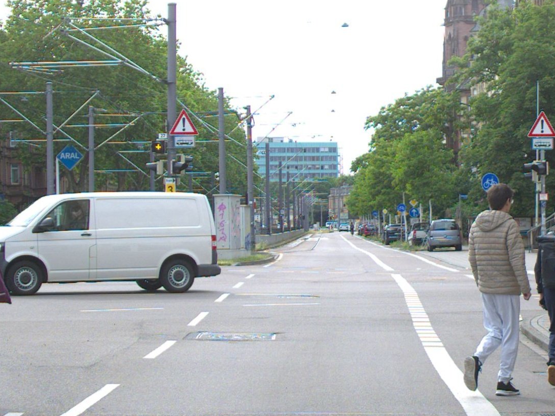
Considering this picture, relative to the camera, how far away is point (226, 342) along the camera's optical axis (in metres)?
21.6

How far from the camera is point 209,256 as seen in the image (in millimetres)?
34469

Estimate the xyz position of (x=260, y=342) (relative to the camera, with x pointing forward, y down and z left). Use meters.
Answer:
(21.75, 1.65, 0.21)

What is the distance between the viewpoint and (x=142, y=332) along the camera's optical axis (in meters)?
23.0

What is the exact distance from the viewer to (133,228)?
111 ft

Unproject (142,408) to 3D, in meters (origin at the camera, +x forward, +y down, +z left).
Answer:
(13.80, 1.56, 1.06)

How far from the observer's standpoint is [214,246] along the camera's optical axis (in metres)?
34.2

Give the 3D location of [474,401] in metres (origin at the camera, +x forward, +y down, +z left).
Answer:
(14.48, 1.59, -1.64)

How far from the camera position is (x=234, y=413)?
13422mm

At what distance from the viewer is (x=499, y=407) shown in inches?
549

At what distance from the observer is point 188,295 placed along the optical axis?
106ft

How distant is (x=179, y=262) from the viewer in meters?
33.9
